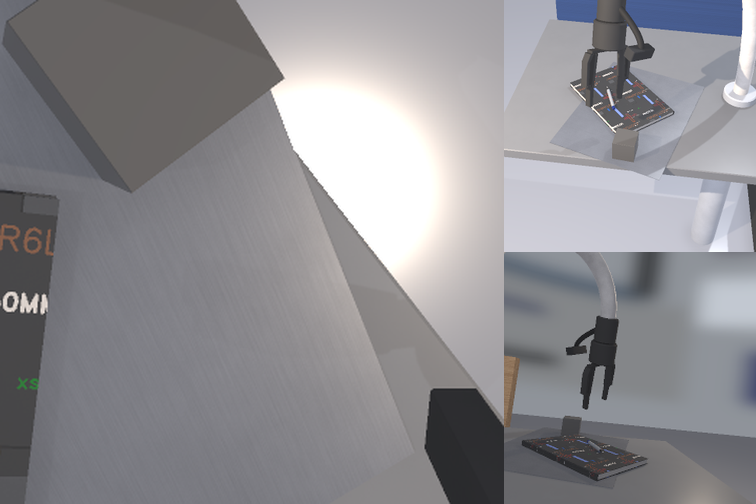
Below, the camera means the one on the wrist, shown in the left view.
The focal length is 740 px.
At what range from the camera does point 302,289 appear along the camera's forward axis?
267 mm

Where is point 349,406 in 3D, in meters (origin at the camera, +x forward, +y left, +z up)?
(0.281, -0.036, -0.058)

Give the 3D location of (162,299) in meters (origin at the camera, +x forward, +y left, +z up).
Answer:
(0.250, 0.030, -0.016)

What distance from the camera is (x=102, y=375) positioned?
9.72 inches

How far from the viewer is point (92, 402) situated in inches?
9.74

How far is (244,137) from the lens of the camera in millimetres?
250

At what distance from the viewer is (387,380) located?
0.287 metres

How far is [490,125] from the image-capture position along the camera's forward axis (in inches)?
42.66

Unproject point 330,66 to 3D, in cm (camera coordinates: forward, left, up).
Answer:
(98.6, -10.3, 24.7)

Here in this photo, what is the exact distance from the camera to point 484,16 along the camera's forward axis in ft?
3.452

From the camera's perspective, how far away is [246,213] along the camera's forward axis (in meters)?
0.255

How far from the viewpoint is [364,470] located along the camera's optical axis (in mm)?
288
